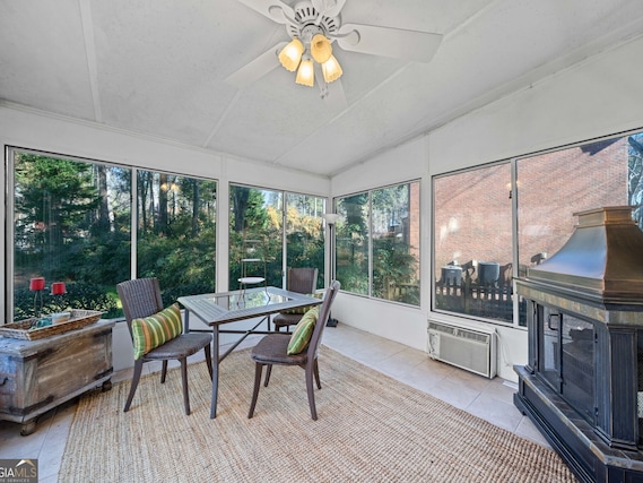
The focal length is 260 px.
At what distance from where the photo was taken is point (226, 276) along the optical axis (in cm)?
370

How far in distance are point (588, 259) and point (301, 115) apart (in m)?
2.74

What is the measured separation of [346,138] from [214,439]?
338 centimetres

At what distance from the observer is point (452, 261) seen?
126 inches

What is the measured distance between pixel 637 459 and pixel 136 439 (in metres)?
2.94

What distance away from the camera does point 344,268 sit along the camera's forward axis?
4768 millimetres

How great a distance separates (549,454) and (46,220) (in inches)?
180

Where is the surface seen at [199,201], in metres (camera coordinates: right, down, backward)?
(-1.62, -0.53, -3.55)

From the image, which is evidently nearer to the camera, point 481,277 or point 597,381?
point 597,381

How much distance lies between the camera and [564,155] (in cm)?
235

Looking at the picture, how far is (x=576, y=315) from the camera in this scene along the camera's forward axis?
5.17ft

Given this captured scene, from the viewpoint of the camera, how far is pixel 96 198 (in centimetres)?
289

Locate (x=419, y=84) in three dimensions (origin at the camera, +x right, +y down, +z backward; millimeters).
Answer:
(932, -1482, -2451)

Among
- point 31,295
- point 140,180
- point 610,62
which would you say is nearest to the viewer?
point 610,62

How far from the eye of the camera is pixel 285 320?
3057 mm

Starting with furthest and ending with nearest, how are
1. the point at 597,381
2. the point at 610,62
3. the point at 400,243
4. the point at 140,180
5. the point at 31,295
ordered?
the point at 400,243 > the point at 140,180 > the point at 31,295 > the point at 610,62 > the point at 597,381

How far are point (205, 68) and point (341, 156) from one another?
2.29 m

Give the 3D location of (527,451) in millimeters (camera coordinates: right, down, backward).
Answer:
(1382, 1409, -1724)

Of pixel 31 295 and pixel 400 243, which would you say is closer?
pixel 31 295

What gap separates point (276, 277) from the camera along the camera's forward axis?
4341 millimetres

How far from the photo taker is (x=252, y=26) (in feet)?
5.83

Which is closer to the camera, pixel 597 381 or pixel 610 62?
pixel 597 381

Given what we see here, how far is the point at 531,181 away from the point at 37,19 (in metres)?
4.01
